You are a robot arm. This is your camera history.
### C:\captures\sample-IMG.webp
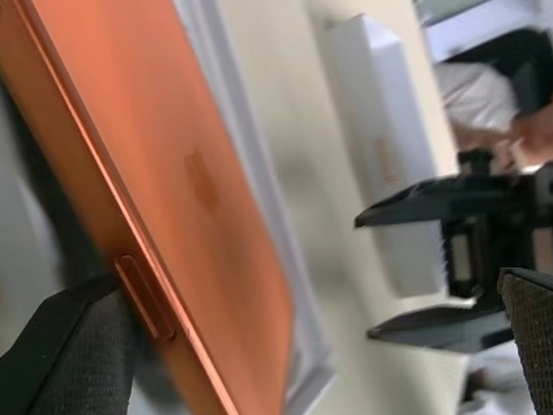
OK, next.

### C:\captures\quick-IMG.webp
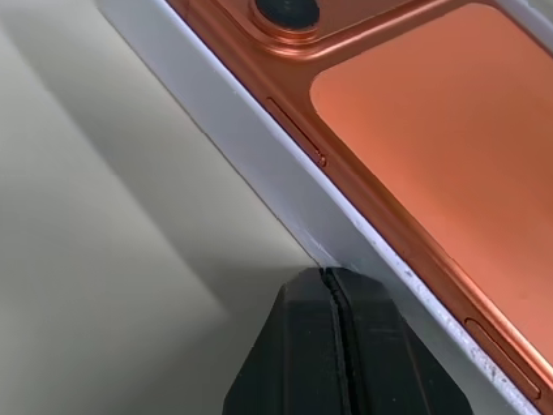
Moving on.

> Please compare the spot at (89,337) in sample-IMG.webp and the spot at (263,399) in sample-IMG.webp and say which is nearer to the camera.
spot at (89,337) in sample-IMG.webp
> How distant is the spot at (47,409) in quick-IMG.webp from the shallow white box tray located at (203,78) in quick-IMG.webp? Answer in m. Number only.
0.067
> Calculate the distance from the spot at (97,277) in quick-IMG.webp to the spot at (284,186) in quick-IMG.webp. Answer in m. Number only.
0.039
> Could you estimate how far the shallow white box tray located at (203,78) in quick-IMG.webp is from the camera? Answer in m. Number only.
0.105
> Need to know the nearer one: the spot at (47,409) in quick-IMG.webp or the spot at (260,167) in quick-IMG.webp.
spot at (47,409) in quick-IMG.webp
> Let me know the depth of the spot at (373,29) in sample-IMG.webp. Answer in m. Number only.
0.375
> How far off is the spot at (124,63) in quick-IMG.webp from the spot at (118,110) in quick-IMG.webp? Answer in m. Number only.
0.014
